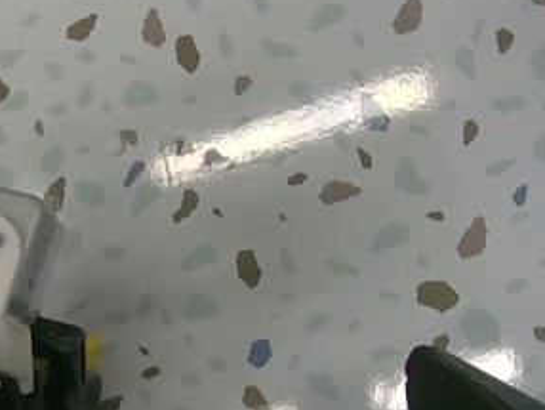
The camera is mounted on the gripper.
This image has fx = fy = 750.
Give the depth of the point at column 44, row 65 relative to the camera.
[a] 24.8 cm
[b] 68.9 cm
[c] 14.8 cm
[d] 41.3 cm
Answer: [d]
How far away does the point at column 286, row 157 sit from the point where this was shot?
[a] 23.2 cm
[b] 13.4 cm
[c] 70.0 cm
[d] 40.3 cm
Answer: [d]
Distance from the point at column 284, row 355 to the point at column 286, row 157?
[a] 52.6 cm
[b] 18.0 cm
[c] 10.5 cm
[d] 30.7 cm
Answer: [c]
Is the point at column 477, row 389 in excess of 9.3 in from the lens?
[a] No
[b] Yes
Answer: [a]
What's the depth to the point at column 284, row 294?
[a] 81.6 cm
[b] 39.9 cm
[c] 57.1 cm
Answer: [b]
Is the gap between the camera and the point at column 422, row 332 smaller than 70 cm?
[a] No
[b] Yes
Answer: [b]
